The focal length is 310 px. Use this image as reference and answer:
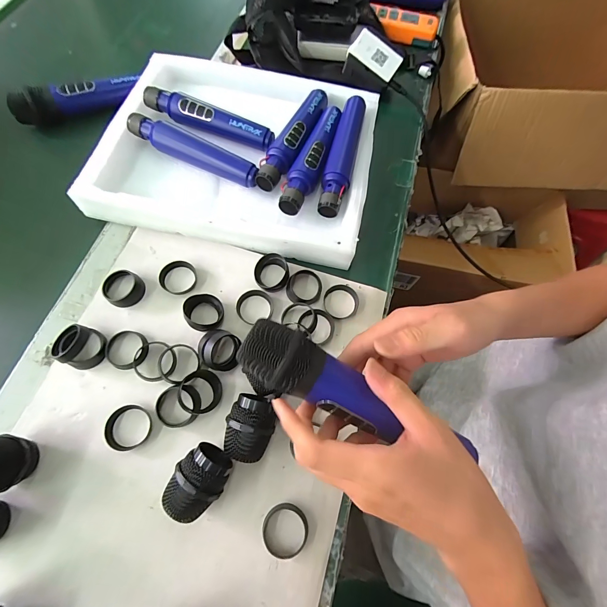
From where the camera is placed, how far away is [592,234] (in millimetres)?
896

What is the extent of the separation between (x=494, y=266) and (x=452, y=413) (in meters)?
0.398

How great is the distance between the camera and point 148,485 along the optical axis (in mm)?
315

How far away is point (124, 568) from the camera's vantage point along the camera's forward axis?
11.28 inches

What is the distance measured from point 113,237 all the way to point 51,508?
308mm

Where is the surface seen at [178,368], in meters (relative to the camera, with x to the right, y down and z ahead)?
(-0.141, 0.074, 0.355)

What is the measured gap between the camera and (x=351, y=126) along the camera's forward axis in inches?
17.50

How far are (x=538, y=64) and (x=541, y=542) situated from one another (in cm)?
114.4

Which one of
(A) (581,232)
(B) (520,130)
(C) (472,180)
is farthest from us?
(A) (581,232)

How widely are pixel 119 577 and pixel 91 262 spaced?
340 millimetres

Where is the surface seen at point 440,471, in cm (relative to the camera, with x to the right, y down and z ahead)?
(8.1, 10.0, 18.6)

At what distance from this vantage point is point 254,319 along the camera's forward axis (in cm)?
38.4

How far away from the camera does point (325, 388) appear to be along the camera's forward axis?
9.08 inches

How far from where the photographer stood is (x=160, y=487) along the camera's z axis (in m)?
0.314

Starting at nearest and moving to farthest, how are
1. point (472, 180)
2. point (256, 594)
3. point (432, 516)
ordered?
point (432, 516)
point (256, 594)
point (472, 180)

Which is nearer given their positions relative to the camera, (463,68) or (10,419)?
(10,419)

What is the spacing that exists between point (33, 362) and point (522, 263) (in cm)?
86.8

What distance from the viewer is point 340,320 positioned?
38.7 cm

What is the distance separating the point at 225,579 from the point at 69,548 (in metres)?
0.149

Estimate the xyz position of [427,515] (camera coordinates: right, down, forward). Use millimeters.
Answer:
(74, 126, 186)

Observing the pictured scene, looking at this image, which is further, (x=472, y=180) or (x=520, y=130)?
(x=472, y=180)

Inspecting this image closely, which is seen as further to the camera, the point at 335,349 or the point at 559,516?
the point at 335,349

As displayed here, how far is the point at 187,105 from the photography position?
1.435 feet
